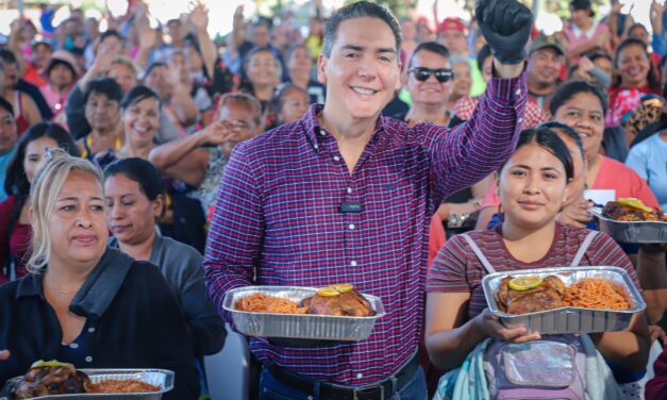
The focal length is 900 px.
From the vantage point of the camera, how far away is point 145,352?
313 centimetres

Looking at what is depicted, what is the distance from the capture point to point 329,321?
2.34m

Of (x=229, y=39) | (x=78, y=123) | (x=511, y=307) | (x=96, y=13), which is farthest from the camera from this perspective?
(x=96, y=13)

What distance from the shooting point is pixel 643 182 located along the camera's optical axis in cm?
467

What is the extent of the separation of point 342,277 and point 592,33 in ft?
29.0

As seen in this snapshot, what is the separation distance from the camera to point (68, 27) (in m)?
13.6

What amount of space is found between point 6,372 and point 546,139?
2013 mm

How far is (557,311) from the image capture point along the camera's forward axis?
99.0 inches

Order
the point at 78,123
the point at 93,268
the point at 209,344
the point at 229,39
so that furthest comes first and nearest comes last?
the point at 229,39
the point at 78,123
the point at 209,344
the point at 93,268

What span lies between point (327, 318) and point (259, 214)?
439mm

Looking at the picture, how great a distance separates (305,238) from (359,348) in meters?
0.35

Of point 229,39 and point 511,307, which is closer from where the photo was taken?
point 511,307

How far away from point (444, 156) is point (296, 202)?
1.48ft

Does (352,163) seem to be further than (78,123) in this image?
No

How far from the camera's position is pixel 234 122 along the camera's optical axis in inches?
236

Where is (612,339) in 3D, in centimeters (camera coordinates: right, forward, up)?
(90, 290, -45)

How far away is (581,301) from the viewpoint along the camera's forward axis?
2.61m

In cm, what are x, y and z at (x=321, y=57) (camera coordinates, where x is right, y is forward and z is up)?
(-4, 273, 43)

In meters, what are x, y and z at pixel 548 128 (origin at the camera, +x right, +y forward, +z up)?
(0.87, 3.65, 0.29)

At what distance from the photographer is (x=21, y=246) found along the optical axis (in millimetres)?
4742

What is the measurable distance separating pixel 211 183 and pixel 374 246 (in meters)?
3.40

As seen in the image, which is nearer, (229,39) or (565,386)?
(565,386)

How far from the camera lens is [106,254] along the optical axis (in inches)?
128
